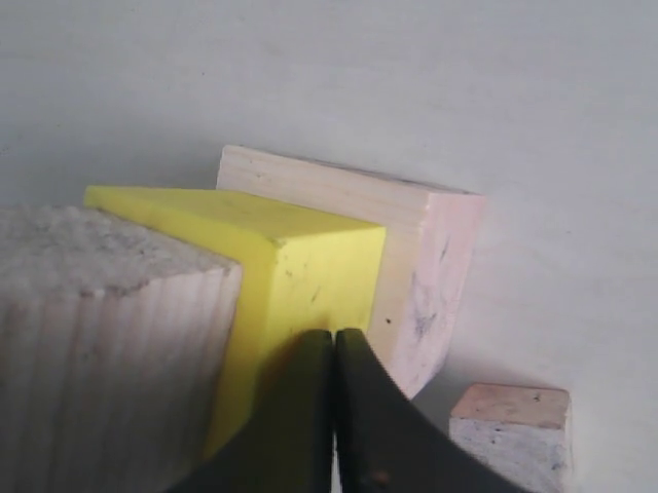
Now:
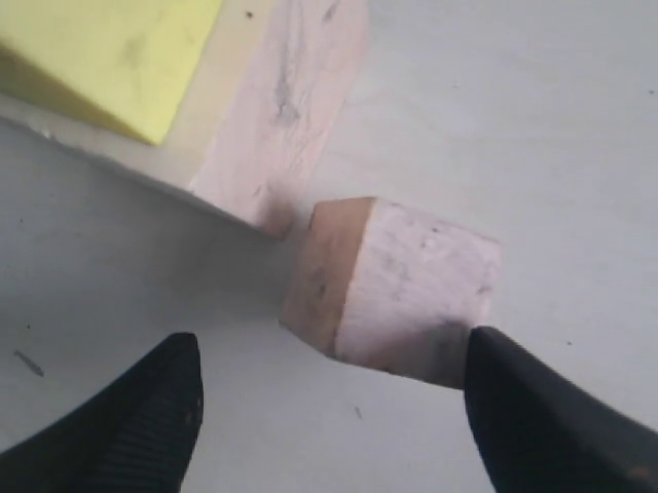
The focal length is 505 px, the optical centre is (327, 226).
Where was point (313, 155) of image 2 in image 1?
[454, 308]
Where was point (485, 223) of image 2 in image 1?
[614, 352]
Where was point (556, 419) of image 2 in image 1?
on the gripper
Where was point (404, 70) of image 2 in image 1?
[521, 221]
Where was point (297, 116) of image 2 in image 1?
[434, 315]
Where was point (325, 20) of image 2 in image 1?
[441, 258]
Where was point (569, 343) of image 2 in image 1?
out of view
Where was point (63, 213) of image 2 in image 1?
hidden
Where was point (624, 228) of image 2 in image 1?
out of view
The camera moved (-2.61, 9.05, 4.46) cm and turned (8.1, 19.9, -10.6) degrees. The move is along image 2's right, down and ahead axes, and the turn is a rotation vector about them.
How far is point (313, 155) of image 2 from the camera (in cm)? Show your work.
Same point in image 1: (454, 308)
Lens distortion: small
Corrected for the turn = (454, 308) rotated by (-8.1, -19.9, 10.6) degrees = (254, 387)
Shift in y = 387 − 155 = 232 px
Pixels from centre = 387 − 226 = 161 px
Depth = (focal length × move down − pixels from centre × move ahead) ÷ shift = (505 × 9.05 − 161 × 4.46) ÷ 232 = (4570.25 − 718.06) ÷ 232 = 3852.19 ÷ 232 = 16.6 cm
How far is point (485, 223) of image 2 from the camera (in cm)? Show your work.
Same point in image 1: (614, 352)
Lens distortion: small
Corrected for the turn = (614, 352) rotated by (-8.1, -19.9, 10.6) degrees = (391, 445)
Shift in y = 445 − 223 = 222 px
Pixels from centre = 445 − 226 = 219 px
Depth = (focal length × move down − pixels from centre × move ahead) ÷ shift = (505 × 9.05 − 219 × 4.46) ÷ 222 = (4570.25 − 976.74) ÷ 222 = 3593.51 ÷ 222 = 16.2 cm
